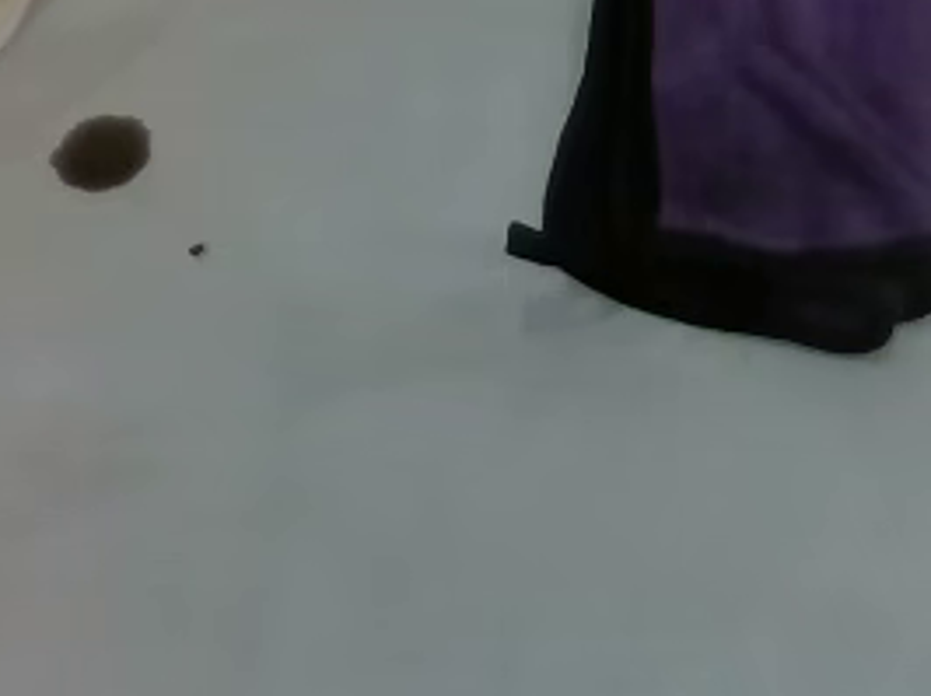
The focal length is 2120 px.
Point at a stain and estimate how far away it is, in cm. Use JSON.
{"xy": [103, 155], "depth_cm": 59.6}
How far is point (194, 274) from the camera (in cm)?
57.5
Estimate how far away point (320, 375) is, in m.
0.56
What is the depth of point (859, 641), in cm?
52.0
